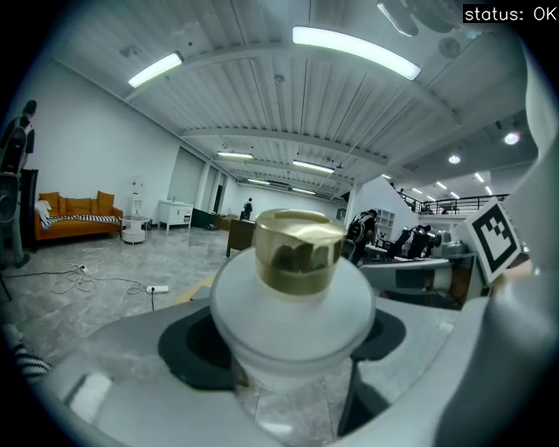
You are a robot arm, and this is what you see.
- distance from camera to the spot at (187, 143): 3.1 meters
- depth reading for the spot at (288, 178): 4.8 meters
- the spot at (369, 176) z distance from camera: 3.2 meters
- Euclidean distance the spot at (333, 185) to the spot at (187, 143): 5.1 meters
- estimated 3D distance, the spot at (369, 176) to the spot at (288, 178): 2.8 meters
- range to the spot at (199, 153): 3.7 meters
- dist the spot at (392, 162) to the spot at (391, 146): 0.4 meters
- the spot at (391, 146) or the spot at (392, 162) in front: the spot at (391, 146)
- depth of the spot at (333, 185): 4.6 meters
